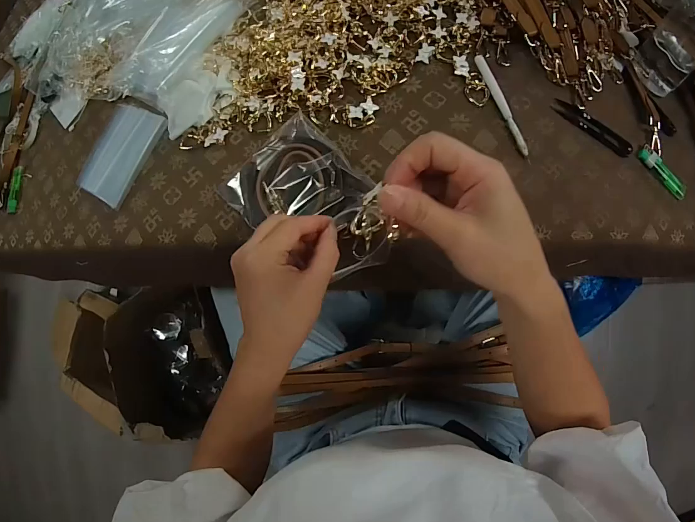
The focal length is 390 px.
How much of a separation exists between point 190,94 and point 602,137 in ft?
1.481

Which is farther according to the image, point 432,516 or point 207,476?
point 207,476

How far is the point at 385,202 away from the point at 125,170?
0.345 meters

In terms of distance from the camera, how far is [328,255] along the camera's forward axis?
0.291 metres

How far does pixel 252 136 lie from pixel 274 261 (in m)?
0.182

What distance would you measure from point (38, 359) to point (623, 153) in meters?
1.706

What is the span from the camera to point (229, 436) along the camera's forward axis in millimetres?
312

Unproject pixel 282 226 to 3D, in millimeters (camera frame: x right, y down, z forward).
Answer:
(-48, -25, 278)

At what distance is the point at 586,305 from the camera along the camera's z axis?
2.824 ft

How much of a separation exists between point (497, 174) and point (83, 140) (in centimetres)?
50.5

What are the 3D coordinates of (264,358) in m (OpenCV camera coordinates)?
(-0.064, 0.076, 0.288)

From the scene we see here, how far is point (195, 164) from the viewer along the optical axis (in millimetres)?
387

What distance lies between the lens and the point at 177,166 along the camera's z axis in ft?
1.271

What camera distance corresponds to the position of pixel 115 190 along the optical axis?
15.45 inches

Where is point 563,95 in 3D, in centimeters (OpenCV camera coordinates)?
(23.7, -17.8, 34.2)

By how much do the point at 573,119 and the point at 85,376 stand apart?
4.138 ft

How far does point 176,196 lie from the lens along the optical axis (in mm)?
382

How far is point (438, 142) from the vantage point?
0.208 metres

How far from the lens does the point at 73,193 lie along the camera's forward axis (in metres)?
0.403
